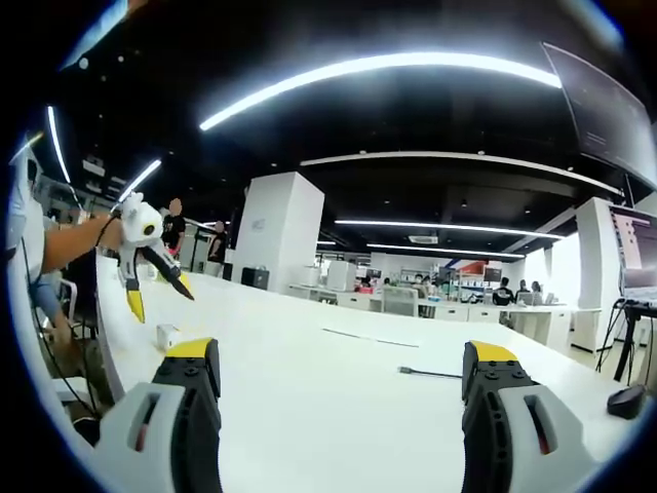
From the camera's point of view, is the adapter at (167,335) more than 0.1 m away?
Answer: yep
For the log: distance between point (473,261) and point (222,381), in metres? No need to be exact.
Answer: about 6.1 m
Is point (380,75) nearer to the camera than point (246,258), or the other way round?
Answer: point (380,75)
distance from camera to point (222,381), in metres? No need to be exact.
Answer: about 0.2 m
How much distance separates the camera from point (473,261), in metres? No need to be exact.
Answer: about 5.1 m
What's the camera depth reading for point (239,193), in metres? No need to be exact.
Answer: about 4.6 m
